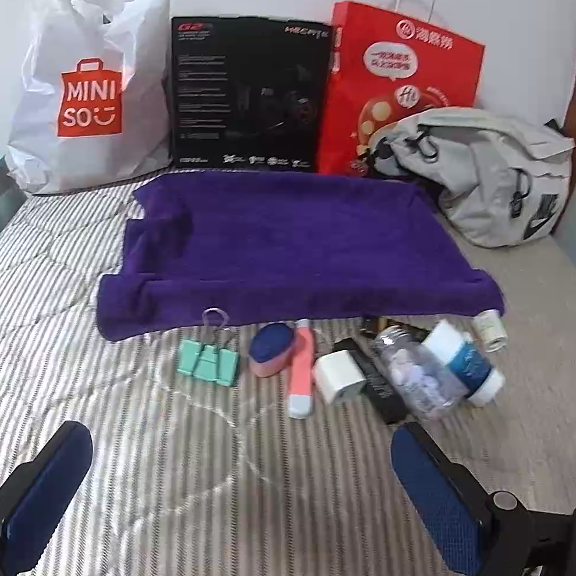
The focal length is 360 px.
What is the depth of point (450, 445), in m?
0.226
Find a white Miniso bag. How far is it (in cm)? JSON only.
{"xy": [91, 113], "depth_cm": 35.5}
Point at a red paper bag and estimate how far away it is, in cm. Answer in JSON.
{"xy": [398, 66], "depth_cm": 34.6}
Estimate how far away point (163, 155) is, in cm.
47.4
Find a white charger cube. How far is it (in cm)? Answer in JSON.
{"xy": [337, 376], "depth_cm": 24.0}
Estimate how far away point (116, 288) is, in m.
0.264
